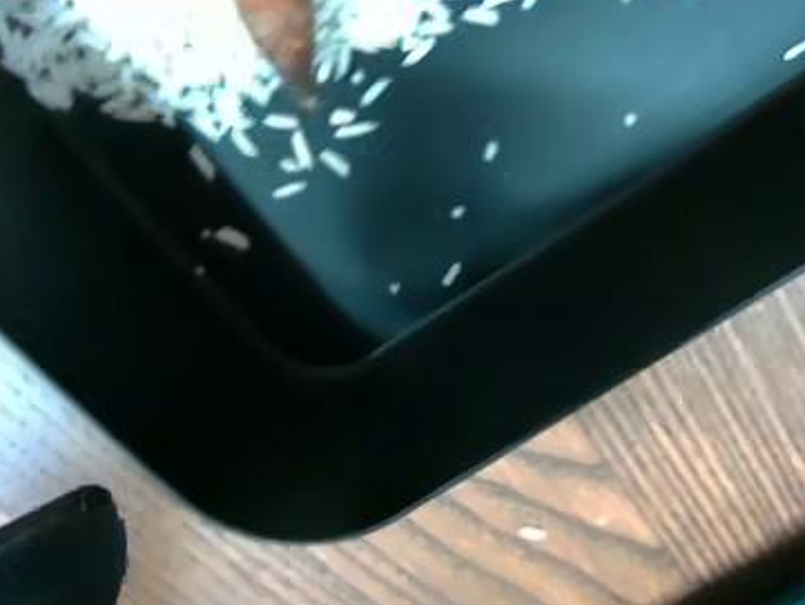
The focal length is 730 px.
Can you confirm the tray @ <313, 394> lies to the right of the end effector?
no
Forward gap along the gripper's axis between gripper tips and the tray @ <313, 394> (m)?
0.054 m ahead.
